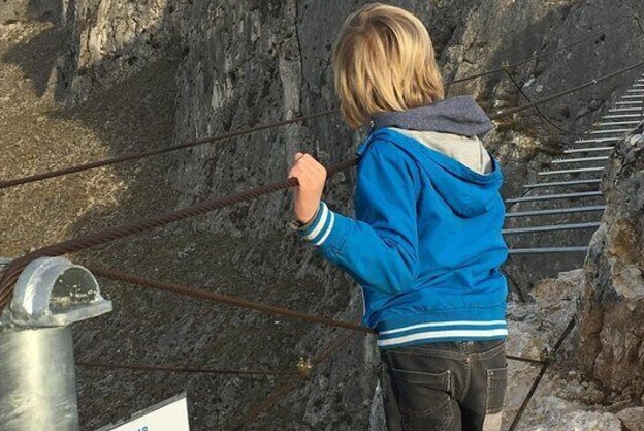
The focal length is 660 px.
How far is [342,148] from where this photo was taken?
71.8 feet

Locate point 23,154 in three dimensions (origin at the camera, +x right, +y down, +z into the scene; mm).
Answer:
(-17023, -3474, 38105)

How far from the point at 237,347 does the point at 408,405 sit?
20.1 m

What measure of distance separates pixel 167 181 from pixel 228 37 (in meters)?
7.69

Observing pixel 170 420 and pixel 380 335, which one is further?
pixel 380 335

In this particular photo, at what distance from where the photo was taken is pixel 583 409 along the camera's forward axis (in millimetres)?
4028

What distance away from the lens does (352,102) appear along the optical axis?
8.24 ft

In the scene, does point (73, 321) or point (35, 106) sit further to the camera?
point (35, 106)

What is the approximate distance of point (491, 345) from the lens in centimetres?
260

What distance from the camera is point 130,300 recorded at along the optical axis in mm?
27174

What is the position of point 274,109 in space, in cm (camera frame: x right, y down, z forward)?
(-193, -430, 2665)

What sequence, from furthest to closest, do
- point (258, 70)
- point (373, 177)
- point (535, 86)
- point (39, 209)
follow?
point (39, 209) → point (258, 70) → point (535, 86) → point (373, 177)

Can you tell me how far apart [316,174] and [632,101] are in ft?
30.8

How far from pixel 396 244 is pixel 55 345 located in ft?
3.65

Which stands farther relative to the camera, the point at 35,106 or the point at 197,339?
the point at 35,106

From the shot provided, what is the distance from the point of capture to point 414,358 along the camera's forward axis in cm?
251

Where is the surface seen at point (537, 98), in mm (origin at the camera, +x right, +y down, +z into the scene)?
(4806, -2604, 14513)

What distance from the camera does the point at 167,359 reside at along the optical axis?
918 inches

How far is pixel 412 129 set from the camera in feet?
7.83

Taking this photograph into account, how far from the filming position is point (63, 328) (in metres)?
1.63

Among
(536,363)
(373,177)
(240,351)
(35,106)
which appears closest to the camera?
(373,177)

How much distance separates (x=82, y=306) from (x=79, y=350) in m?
25.8

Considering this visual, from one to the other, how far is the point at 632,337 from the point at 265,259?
848 inches
